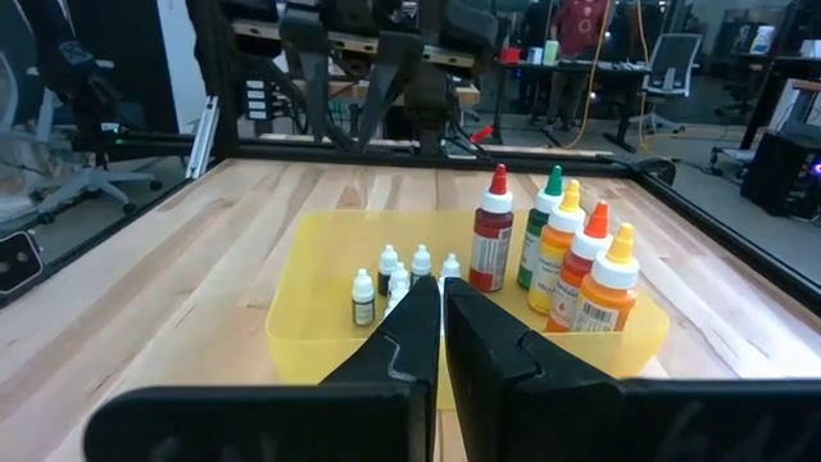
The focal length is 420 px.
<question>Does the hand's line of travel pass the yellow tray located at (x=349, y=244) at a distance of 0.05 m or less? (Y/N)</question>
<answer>N</answer>
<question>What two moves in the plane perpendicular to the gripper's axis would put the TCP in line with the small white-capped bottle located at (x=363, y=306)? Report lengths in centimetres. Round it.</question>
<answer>left: 5 cm / down: 12 cm</answer>
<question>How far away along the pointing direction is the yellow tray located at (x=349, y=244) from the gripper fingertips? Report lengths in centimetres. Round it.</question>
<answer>28 cm</answer>
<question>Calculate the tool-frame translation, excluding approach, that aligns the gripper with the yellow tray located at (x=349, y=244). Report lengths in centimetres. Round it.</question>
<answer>left: 7 cm / down: 10 cm</answer>
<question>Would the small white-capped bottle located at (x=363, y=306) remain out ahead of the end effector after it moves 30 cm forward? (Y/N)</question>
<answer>N</answer>
